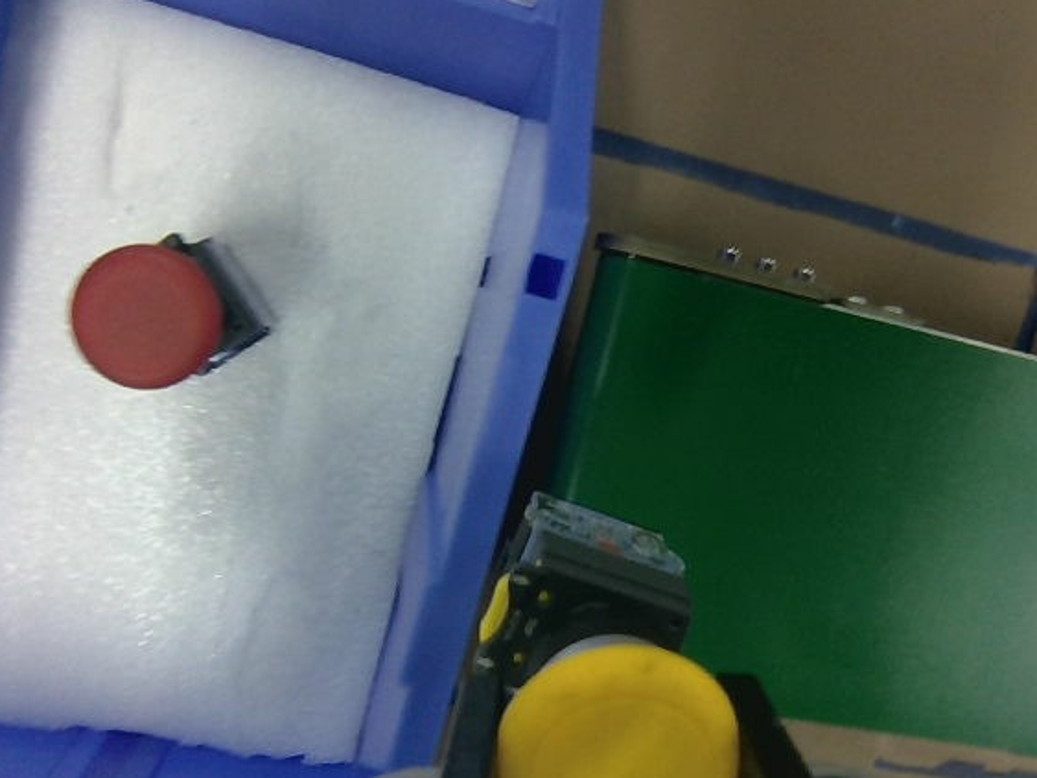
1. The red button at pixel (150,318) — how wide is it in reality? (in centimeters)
~3.8cm.
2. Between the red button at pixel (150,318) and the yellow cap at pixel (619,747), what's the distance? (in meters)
~0.170m.
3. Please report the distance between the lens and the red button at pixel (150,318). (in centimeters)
~22.6cm.
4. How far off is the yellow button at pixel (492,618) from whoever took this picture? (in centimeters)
~16.8cm.
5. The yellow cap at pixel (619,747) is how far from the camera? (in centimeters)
~12.8cm.
